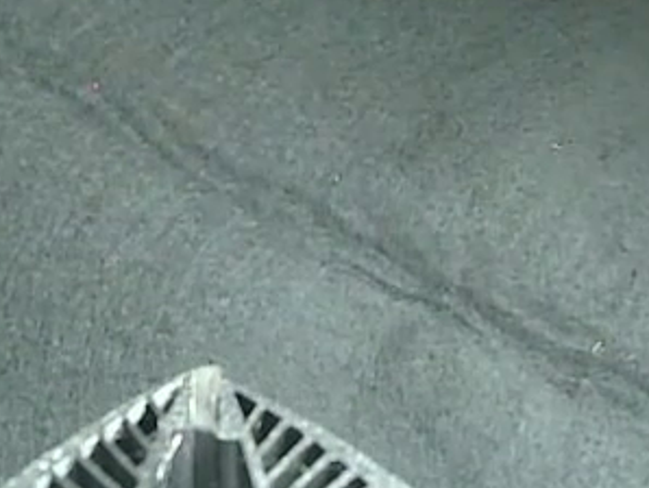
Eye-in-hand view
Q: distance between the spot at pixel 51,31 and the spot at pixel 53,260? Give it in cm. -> Approximately 6.8 cm.
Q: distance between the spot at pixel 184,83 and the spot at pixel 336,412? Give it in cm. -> Approximately 9.4 cm.
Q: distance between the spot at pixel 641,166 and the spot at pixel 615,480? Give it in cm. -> Approximately 8.4 cm.
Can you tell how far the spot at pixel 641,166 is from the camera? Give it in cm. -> Around 24.6 cm.
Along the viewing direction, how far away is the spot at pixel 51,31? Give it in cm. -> I'd estimate 24.8 cm.
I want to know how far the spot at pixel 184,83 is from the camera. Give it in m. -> 0.244 m, roughly.
